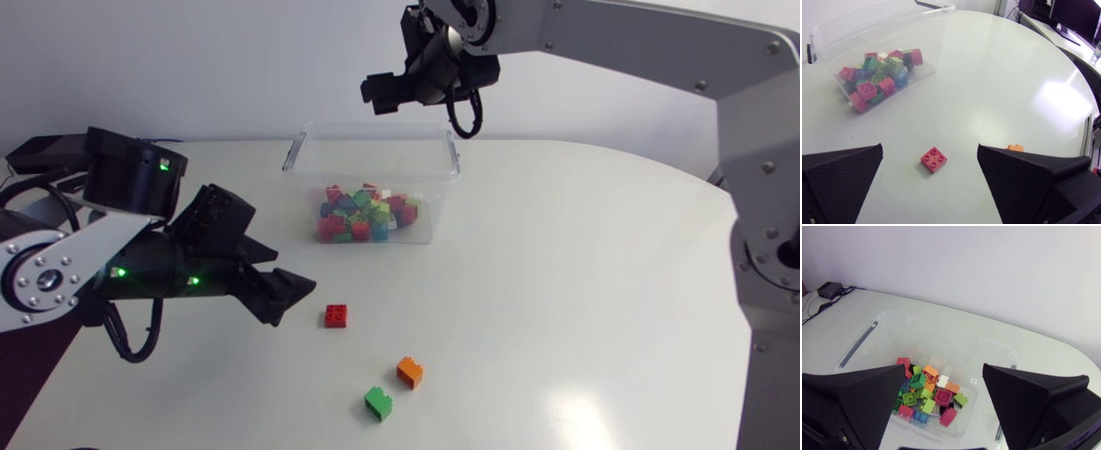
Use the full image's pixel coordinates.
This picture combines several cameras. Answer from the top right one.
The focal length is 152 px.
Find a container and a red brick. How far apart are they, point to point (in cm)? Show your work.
Container: pixel (822, 33), depth ≈ 25.1 cm
Red brick: pixel (934, 159), depth ≈ 23.6 cm
Difference across the image ≈ 35.5 cm
Depth difference = 25.1 - 23.6 = 1.5 cm
Total distance = √(difference across the image² + depth difference²) = √(35.5² + 1.5²) = 35.5 cm
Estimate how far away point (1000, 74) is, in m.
0.398
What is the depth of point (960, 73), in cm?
39.4
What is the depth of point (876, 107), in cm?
32.0
